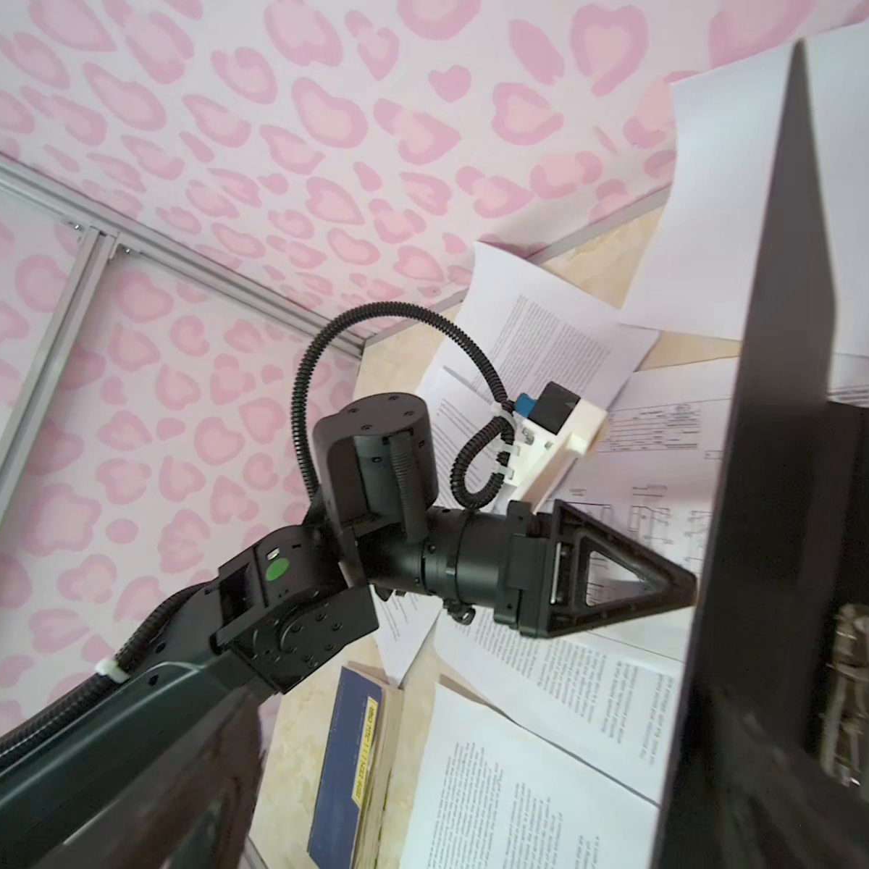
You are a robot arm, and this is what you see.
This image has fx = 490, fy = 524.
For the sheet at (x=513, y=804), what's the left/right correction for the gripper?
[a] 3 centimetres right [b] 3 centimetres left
a
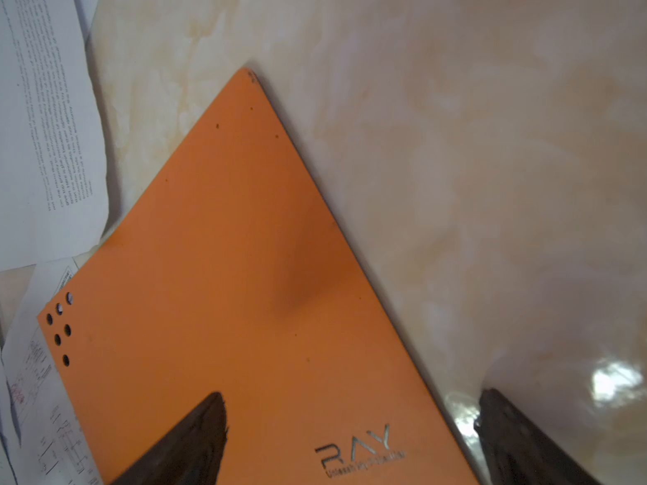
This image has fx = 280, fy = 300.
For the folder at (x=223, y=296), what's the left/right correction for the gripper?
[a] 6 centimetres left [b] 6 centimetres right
a
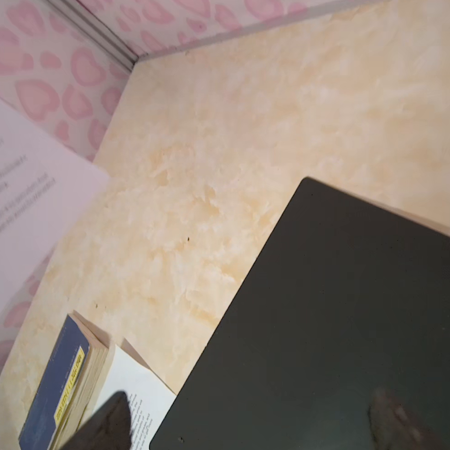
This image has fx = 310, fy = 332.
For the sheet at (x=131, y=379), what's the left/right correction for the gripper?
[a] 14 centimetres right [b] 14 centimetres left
b
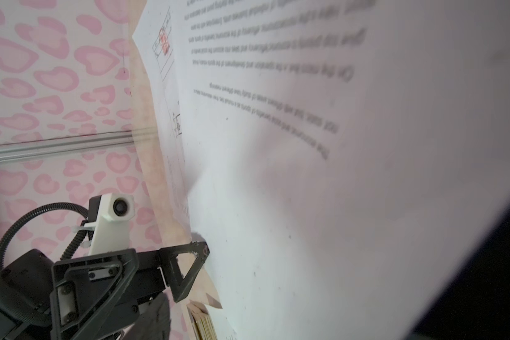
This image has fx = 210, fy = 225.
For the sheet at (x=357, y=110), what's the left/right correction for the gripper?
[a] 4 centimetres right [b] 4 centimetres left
a
